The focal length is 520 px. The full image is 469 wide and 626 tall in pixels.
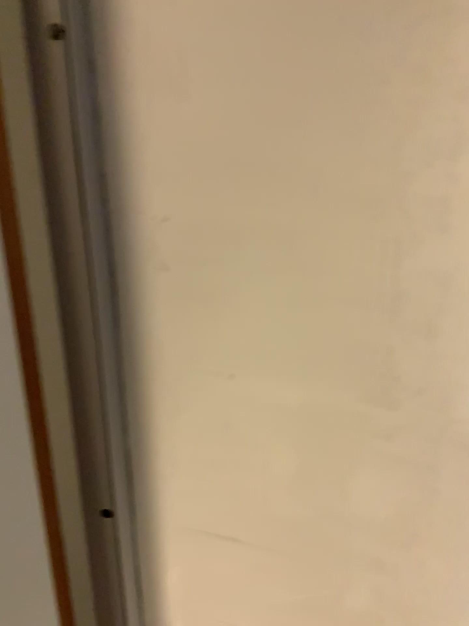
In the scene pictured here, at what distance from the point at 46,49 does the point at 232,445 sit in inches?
18.6

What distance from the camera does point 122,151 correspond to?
0.54 meters

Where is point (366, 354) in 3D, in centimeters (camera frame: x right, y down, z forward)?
(14, 5, 56)

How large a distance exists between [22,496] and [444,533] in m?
0.48

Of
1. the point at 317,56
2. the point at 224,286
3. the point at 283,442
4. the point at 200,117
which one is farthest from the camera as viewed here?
the point at 283,442

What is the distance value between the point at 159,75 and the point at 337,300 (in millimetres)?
290

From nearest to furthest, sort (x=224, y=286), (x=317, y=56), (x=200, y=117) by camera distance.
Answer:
(x=317, y=56), (x=200, y=117), (x=224, y=286)

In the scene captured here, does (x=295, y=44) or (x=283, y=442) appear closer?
(x=295, y=44)

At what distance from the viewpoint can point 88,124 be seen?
516 mm

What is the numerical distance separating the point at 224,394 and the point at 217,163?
26 cm

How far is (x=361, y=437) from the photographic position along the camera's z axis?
59 cm

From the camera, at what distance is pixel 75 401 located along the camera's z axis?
58 cm

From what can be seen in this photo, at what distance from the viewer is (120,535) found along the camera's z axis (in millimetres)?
652

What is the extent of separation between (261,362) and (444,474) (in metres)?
0.24

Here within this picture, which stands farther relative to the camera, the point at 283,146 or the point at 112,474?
the point at 112,474

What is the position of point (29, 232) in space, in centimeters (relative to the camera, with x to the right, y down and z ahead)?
(-29, -10, 73)

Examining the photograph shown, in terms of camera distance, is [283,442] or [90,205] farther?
[283,442]

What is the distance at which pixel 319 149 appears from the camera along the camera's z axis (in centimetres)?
51

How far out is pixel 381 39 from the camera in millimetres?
470

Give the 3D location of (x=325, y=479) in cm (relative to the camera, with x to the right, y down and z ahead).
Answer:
(11, 20, 62)

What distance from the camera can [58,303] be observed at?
0.57m

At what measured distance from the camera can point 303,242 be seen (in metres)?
0.54

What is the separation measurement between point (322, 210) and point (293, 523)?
38 centimetres
